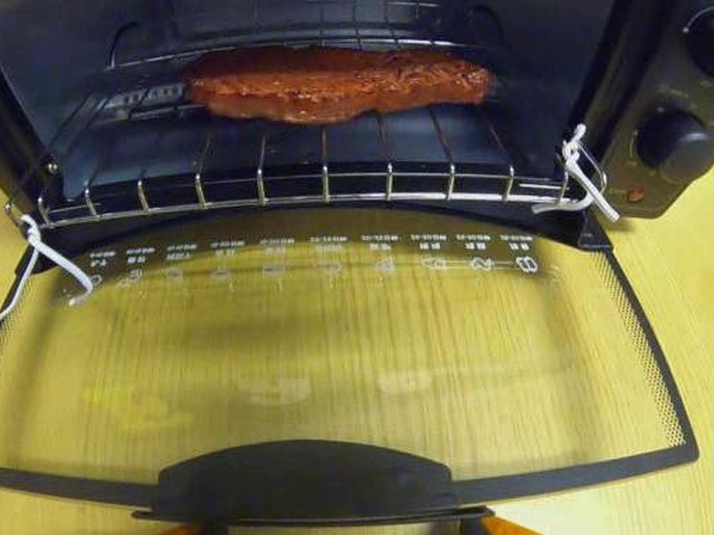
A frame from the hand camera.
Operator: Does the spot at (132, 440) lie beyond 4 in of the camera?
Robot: yep
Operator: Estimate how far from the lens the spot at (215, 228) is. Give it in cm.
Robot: 22.8 cm
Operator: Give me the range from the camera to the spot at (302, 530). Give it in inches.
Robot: 5.3 in
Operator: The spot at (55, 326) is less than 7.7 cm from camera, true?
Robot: nope
